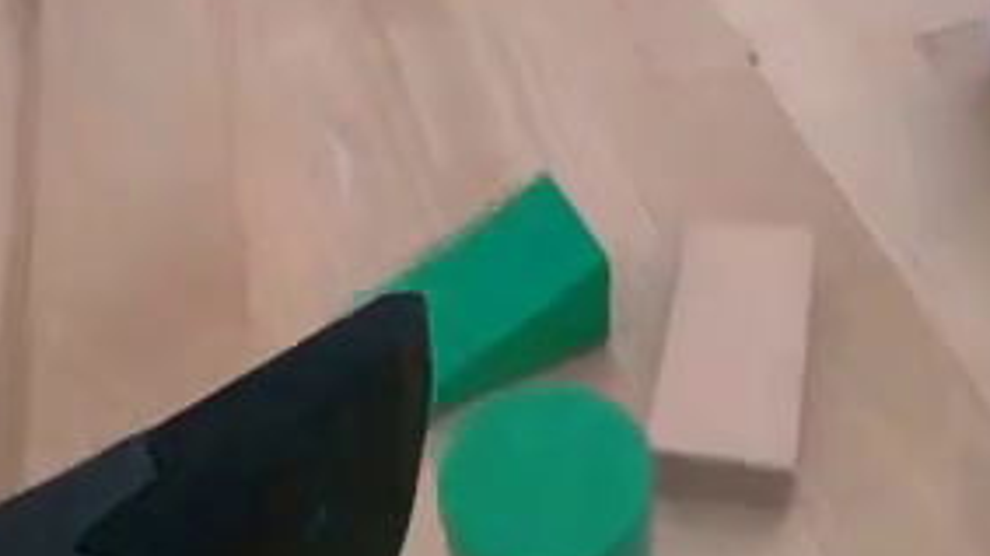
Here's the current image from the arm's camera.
Should I advise someone starting from the green cylinder seen at column 547, row 515 to search to the right in the image for the tan block seen at column 732, row 351? Answer: yes
Reading the image from its top edge downward, does the green wedge come before the green cylinder seen at column 547, row 515? Answer: yes
Is the tan block seen at column 732, row 351 closest to the left or right edge of the photo? Answer: right
Would the green cylinder seen at column 547, row 515 take up less of the picture if it were relocated to the green wedge's position? Answer: yes
In a depth map where nearer surfaces are rendered brighter, which of the green cylinder seen at column 547, row 515 or the tan block seen at column 732, row 351 would appear darker? Answer: the tan block
